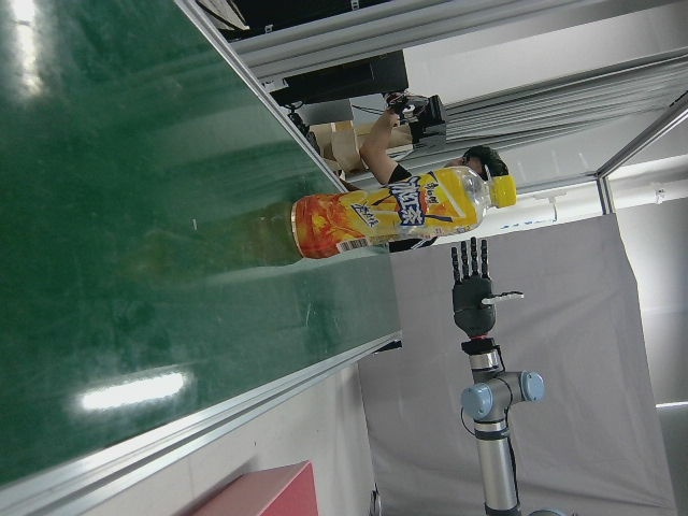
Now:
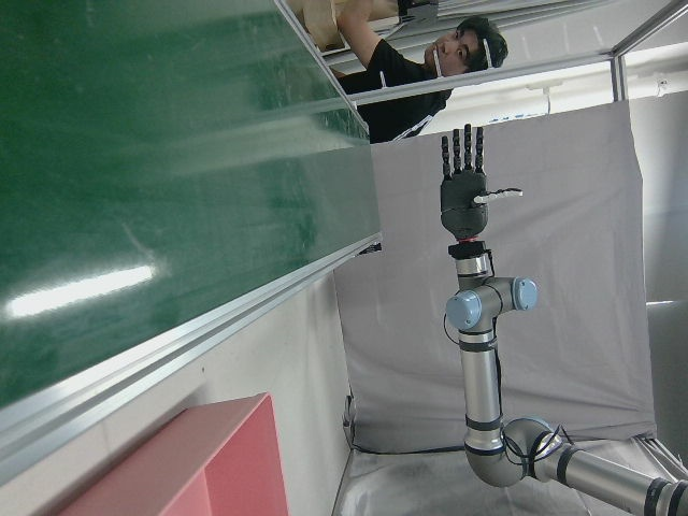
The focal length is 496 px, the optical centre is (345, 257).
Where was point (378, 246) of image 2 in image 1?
[399, 343]
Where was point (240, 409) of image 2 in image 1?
[287, 473]
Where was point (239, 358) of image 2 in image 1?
[281, 438]
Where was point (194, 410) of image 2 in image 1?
[249, 475]
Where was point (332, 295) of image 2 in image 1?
[357, 390]
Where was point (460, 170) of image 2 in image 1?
[468, 276]
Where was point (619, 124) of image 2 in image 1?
[610, 234]
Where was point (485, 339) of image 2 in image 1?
[498, 428]
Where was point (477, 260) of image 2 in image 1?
[488, 356]
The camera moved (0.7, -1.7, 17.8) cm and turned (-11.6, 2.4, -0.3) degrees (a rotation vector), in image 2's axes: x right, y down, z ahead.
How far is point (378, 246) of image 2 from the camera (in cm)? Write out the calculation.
In image 1: (399, 343)
Lens distortion: small
Without the rotation = (399, 343) rotated by (11.6, -2.4, 0.3) degrees = (377, 242)
Parallax in y = 242 - 246 = -4 px, too small to triangulate
Depth: about 131.0 cm
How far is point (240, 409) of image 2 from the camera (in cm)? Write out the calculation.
In image 1: (287, 473)
Lens distortion: small
Without the rotation = (287, 473) rotated by (11.6, -2.4, 0.3) degrees = (269, 362)
Parallax in y = 362 - 409 = -47 px
Pixels from centre = 362 - 257 = 105 px
Depth = (focal length * move down - pixels from centre * move ahead) / parallax = (496 * (-1.7) - 105 * 17.8) / (-47) = (-843.2 - 1869) / (-47) = -2712.2 / (-47) = 57.7 cm
